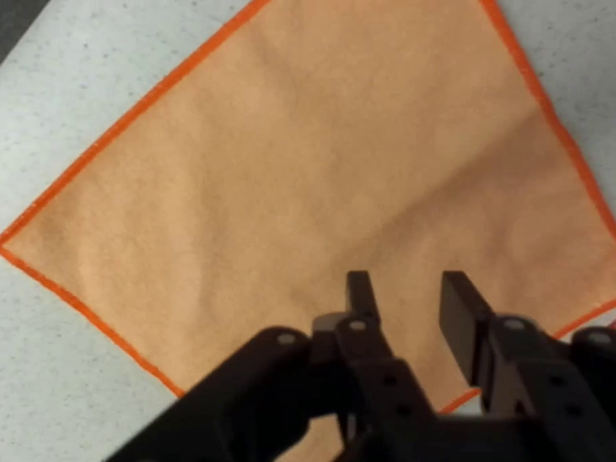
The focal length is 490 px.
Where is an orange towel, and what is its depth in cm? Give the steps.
Location: (310, 181)
Edge pixels: (115, 342), (545, 95)
Apparent size = sqrt((545 - 115)^2 + (342 - 95)^2) = 496 px
Physical size: about 27.9 cm
Distance from the camera = focal length * physical size / apparent size = 490 * 27.9 / 496 = 27.6 cm
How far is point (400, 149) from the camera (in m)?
0.263
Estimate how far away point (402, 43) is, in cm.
24.2
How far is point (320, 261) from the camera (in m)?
0.287
